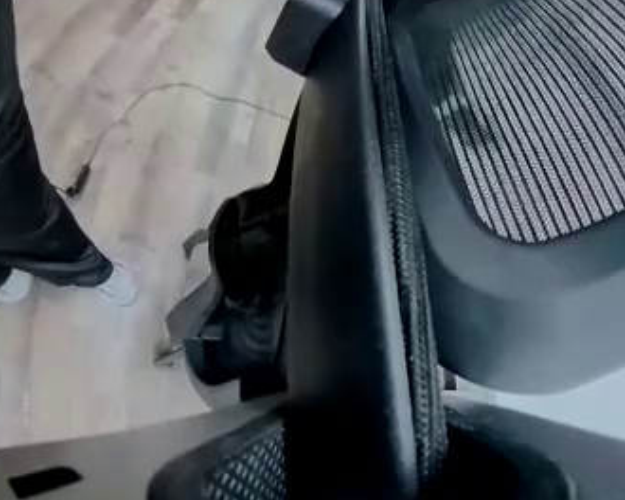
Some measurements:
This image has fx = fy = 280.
Question: For this image, determine the depth of the surface at column 275, row 101.
Options: 97.6 cm | 336.8 cm | 222.9 cm | 147.5 cm
Answer: 147.5 cm

Question: Identify whichever of the surface at column 161, row 17 and the surface at column 110, row 218 lies farther from the camera.
Options: the surface at column 161, row 17 | the surface at column 110, row 218
Answer: the surface at column 161, row 17

Question: Compute the depth of the surface at column 120, row 158 in camera coordinates.
Options: 61.5 cm | 93.6 cm
Answer: 93.6 cm

Question: The surface at column 142, row 108 — depth?
Options: 102.3 cm | 232.9 cm | 154.4 cm
Answer: 102.3 cm

Question: Tell me if the surface at column 139, row 55 is beyond 200 cm from the camera.
Options: Yes | No
Answer: No

Question: Distance between the surface at column 161, row 17 and the surface at column 139, row 55 please
Options: 31.4 cm | 20.1 cm
Answer: 31.4 cm

Question: Is the surface at column 169, row 218 more distant from the camera than 53 cm?
Options: Yes | No
Answer: Yes

